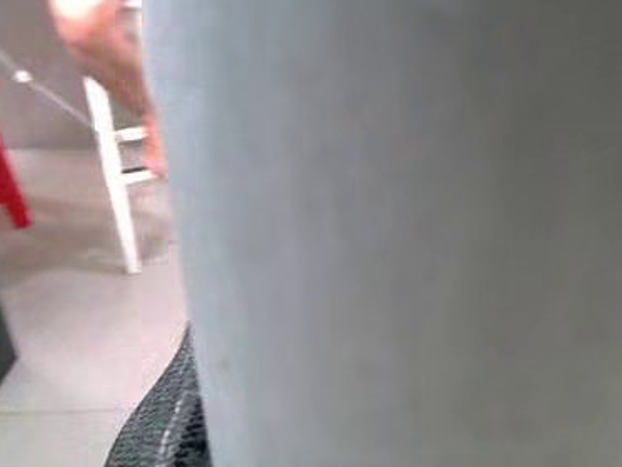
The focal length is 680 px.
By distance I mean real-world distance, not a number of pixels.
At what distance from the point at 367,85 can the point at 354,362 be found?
0.073 feet

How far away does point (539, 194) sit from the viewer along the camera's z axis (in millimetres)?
46

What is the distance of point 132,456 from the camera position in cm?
6.5

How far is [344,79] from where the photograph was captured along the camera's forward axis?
46 millimetres

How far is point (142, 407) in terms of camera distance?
0.234ft

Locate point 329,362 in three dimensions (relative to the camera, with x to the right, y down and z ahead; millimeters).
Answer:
(2, 10, 55)

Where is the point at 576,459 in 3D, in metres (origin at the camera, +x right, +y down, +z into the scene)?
(0.022, 0.019, 0.055)

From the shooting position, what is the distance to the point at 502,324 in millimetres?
50

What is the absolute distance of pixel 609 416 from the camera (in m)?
0.053

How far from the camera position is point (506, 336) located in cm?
5.1

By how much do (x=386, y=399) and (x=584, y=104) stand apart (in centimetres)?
2.8

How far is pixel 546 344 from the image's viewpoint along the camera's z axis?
0.050m

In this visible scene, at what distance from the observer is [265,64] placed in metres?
0.048

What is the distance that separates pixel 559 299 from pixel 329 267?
0.057ft

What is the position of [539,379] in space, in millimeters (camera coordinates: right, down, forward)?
(18, 11, 52)

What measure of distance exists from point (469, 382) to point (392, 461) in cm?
1.1
